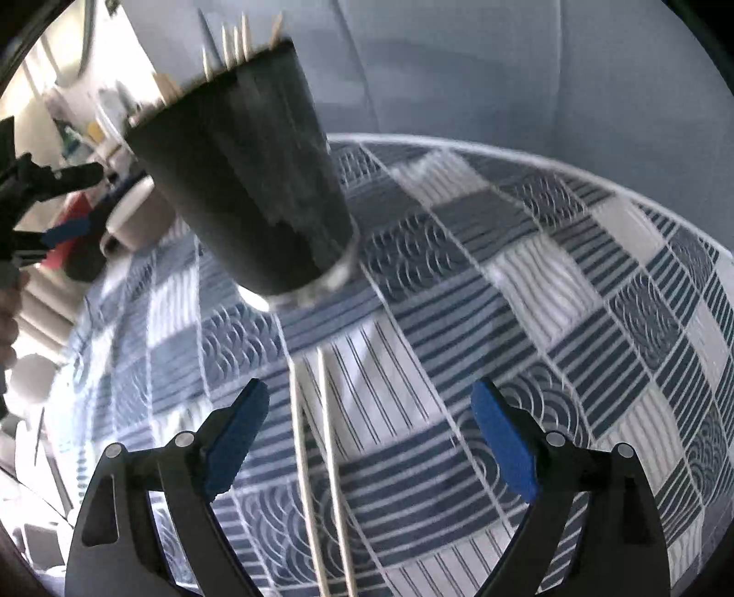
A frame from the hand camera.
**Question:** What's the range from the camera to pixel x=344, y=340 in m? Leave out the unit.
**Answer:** 0.188

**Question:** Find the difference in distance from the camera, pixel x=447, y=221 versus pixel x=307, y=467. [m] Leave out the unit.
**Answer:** 0.073

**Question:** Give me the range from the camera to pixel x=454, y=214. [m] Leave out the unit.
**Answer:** 0.225

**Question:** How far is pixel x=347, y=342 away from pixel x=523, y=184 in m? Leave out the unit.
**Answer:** 0.226

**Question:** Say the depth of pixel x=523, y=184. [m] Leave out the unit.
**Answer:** 0.229

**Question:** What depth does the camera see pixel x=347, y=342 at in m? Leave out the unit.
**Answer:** 0.186

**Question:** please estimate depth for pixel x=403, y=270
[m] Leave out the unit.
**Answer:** 0.206

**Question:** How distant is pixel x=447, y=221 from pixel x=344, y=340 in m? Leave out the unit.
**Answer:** 0.129

